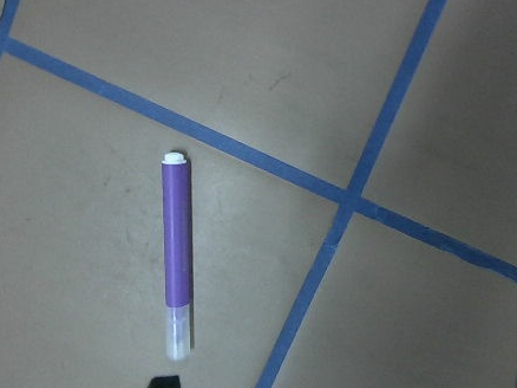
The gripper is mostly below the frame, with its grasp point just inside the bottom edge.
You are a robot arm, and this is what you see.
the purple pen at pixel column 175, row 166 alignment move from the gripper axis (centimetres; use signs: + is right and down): -9.3, -5.1
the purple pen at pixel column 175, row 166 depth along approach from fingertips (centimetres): 18.5
